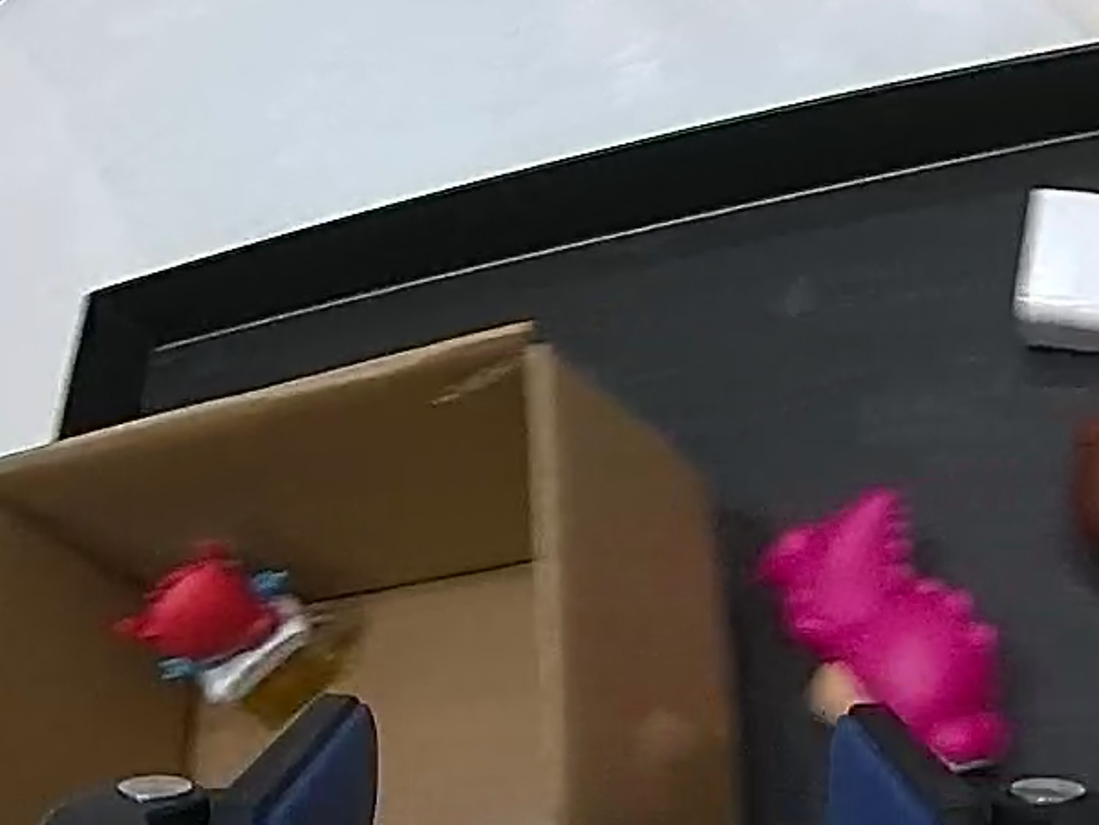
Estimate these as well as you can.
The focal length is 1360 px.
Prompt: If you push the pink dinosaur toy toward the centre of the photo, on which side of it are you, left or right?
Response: Right.

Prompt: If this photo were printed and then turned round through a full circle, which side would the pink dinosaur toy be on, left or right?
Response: Right.

